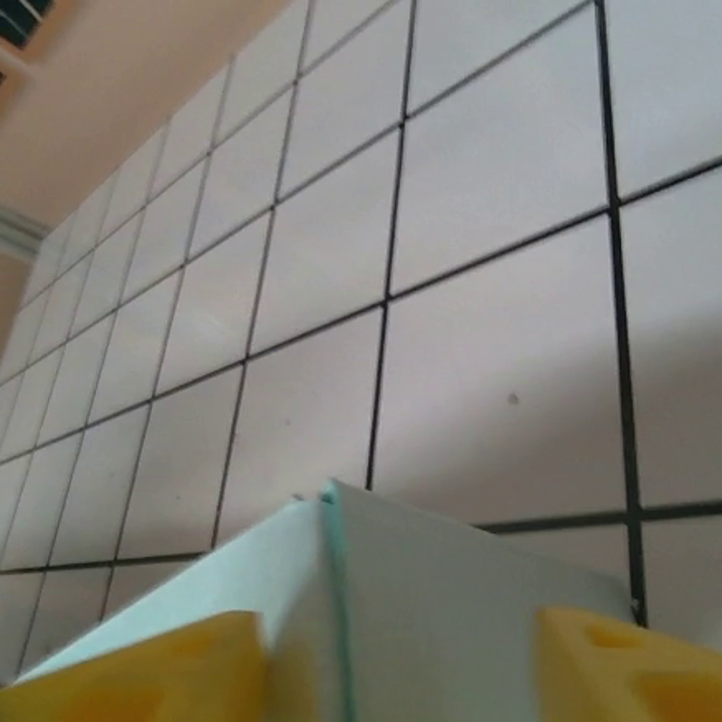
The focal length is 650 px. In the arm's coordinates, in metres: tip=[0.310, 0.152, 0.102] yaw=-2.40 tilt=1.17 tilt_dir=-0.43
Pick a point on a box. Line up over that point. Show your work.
Box: pixel (465, 645)
Going straight down, the gripper lands at: (397, 644)
Gap right in the picture ~ 0.000 m
Gap up in the picture ~ 0.001 m
Picture right, in the arm's axes = (cos(yaw), sin(yaw)) = (cos(-2.40), sin(-2.40)) = (-0.737, -0.675)
Picture up, in the arm's axes = (-sin(yaw), cos(yaw)) = (0.675, -0.737)
Move = gap right * picture right + gap up * picture up = 0.000 * (-0.737, -0.675) + 0.001 * (0.675, -0.737) = (0.001, -0.001) m
Target = tip + move = (0.310, 0.152) + (0.001, -0.001) = (0.311, 0.151) m
Length of the move = sqrt(0.001**2 + (-0.001)**2) = 0.001 m
Lined up before moving (within 0.02 m)? 0.001 < 0.02, so yes
